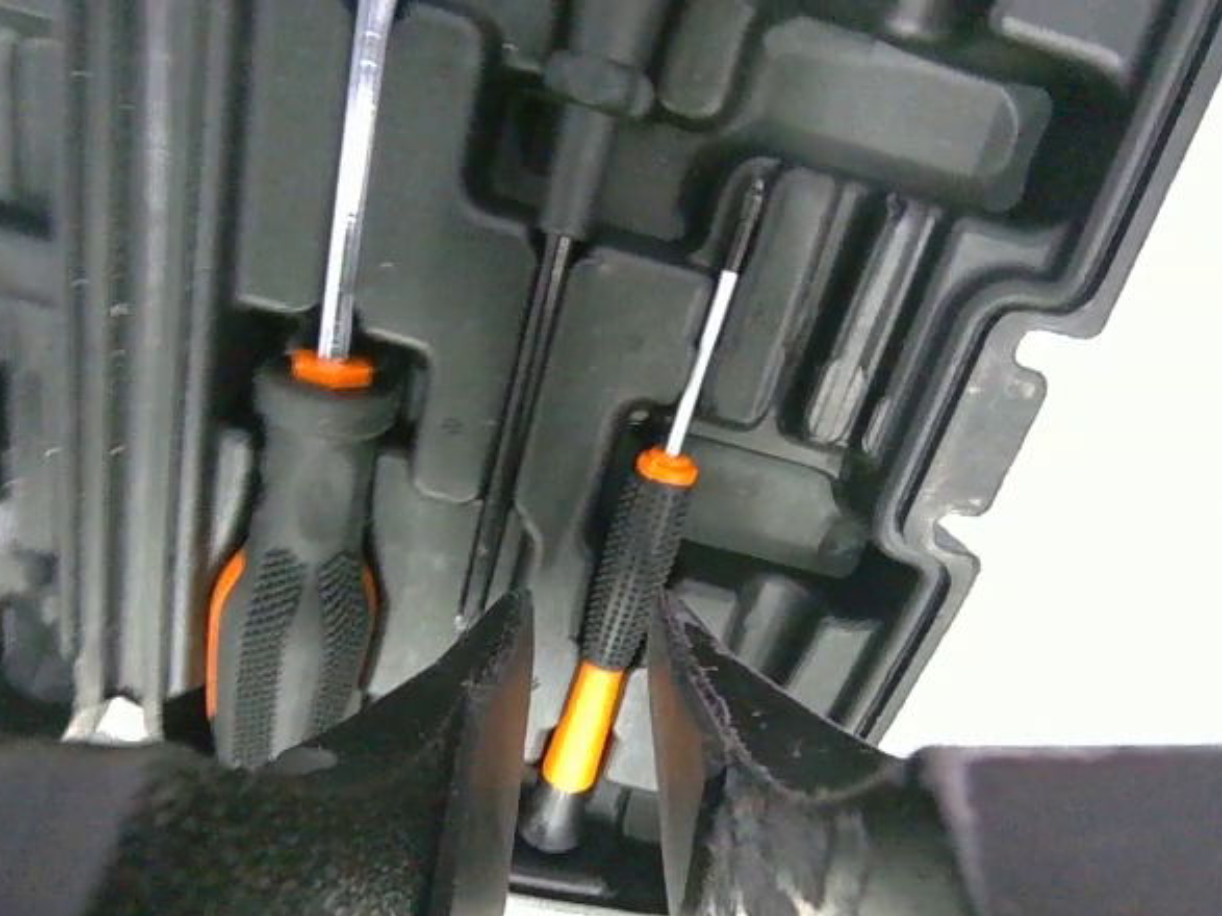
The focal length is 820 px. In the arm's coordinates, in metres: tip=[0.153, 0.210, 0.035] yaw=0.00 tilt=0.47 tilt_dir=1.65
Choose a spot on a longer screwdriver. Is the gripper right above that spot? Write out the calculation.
Longer screwdriver: at (296, 594)
Spot straight below the gripper: (591, 582)
Gap right in the picture: about -0.055 m
Gap up in the picture: about 0.002 m
Picture right, in the arm's axes = (cos(yaw), sin(yaw)) = (cos(0.00), sin(0.00)) = (1.000, 0.000)
Picture up, in the arm's axes = (-sin(yaw), cos(yaw)) = (0.000, 1.000)
Move = gap right * picture right + gap up * picture up = -0.055 * (1.000, 0.000) + 0.002 * (0.000, 1.000) = (-0.055, 0.002) m
New position = tip + move = (0.153, 0.210) + (-0.055, 0.002) = (0.098, 0.212) m
Length of the move = sqrt((-0.055)^2 + 0.002^2) = 0.055 m
Lined up (within 0.02 m)? 0.055 >= 0.02, so no
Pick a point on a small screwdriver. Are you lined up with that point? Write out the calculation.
Small screwdriver: at (642, 542)
Spot straight below the gripper: (591, 582)
Gap right in the picture: about 0.010 m
Gap up in the picture: about 0.009 m
Picture right, in the arm's axes = (cos(yaw), sin(yaw)) = (cos(0.00), sin(0.00)) = (1.000, 0.000)
Picture up, in the arm's axes = (-sin(yaw), cos(yaw)) = (0.000, 1.000)
Move = gap right * picture right + gap up * picture up = 0.010 * (1.000, 0.000) + 0.009 * (0.000, 1.000) = (0.010, 0.009) m
New position = tip + move = (0.153, 0.210) + (0.010, 0.009) = (0.163, 0.219) m
Length of the move = sqrt(0.010^2 + 0.009^2) = 0.013 m
Lined up (within 0.02 m)? 0.013 < 0.02, so yes
